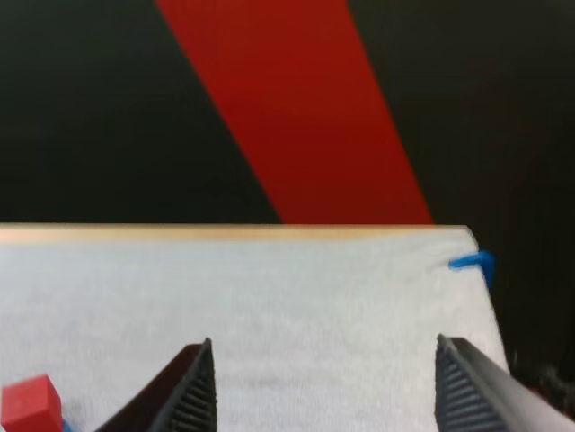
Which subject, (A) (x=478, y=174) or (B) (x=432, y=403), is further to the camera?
(A) (x=478, y=174)

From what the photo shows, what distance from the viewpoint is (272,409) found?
540 millimetres

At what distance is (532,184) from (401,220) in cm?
24.8

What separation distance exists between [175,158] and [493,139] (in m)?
0.593

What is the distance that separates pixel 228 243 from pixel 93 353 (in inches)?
8.79

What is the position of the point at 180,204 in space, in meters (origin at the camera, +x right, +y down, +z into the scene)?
(-0.237, -0.041, 1.138)

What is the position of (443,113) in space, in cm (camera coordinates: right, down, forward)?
(26.0, -19.2, 95.7)

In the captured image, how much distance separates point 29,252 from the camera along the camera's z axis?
0.762m

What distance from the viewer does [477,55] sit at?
0.889m

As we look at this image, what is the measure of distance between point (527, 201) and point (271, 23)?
574 mm

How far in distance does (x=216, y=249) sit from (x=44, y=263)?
0.759 ft

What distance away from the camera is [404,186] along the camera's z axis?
1.055m

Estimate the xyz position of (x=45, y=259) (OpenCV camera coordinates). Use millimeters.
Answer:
(-337, 48, 747)

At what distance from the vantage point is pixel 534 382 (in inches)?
41.08

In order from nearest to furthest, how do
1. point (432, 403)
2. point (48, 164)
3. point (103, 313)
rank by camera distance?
point (432, 403) < point (103, 313) < point (48, 164)

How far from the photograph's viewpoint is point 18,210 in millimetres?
1190

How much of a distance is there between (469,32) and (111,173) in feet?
2.341

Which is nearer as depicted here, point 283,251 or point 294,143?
point 283,251

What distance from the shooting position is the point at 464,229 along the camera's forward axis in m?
0.739

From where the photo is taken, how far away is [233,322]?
63.3 cm

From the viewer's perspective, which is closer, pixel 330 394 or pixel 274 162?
pixel 330 394

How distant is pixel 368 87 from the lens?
942 mm

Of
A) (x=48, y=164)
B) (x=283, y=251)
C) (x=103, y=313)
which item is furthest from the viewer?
(x=48, y=164)
